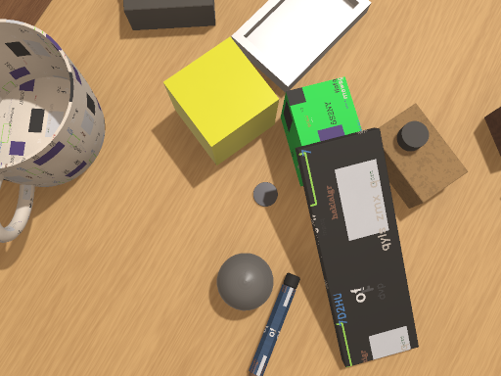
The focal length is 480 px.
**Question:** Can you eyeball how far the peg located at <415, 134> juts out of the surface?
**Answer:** 11 millimetres

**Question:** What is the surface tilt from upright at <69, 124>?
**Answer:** 1 deg

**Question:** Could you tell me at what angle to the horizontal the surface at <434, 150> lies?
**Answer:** 0 deg

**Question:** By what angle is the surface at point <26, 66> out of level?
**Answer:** 86 deg

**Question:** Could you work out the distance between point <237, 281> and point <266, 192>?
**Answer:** 79 millimetres

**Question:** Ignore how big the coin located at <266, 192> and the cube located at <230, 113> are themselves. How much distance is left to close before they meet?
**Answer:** 31 millimetres

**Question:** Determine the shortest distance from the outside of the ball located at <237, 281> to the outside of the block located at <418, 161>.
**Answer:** 114 millimetres

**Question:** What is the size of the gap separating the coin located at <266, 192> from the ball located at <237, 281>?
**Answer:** 40 millimetres

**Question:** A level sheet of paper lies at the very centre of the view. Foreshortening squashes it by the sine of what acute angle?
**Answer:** 80 deg

